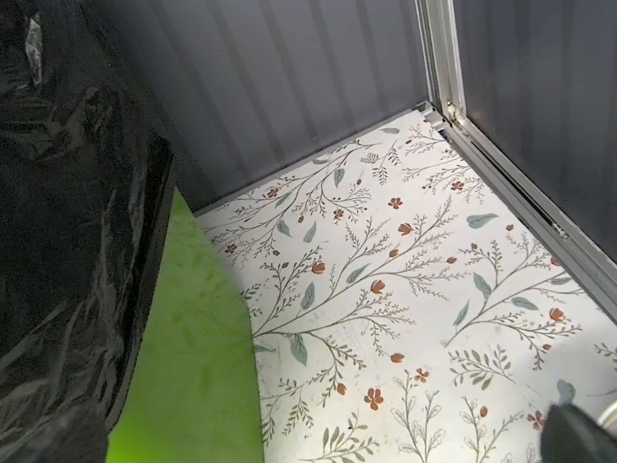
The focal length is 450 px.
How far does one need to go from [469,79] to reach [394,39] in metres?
0.11

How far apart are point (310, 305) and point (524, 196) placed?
28.6 centimetres

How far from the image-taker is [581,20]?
32.9 centimetres

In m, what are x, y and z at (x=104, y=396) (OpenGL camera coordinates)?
(-0.091, -0.068, -0.219)

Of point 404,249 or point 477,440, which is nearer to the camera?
point 477,440

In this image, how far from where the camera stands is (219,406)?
365 millimetres

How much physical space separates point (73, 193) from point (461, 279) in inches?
14.04

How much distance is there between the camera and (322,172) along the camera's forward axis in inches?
24.12

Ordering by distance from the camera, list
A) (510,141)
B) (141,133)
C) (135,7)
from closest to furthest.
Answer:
(141,133), (135,7), (510,141)

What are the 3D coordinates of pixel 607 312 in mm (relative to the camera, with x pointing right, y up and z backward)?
(262, -64, -395)

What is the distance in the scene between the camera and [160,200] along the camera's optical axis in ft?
1.02

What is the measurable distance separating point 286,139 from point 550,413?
57.2cm

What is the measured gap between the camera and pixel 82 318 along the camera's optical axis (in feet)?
0.67

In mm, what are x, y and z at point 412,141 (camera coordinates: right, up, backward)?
(139, 116, -591)

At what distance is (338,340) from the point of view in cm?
45.6

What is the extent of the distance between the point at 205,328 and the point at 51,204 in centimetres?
20.2

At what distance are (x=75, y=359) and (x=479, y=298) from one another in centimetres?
34.8

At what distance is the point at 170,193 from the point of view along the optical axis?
0.32 m

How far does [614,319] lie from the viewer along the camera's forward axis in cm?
38.9

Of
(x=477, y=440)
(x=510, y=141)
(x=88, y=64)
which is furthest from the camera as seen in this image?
(x=510, y=141)

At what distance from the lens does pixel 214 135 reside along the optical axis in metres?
0.61

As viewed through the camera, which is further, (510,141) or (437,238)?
(510,141)

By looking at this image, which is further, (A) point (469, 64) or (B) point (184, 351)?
(A) point (469, 64)
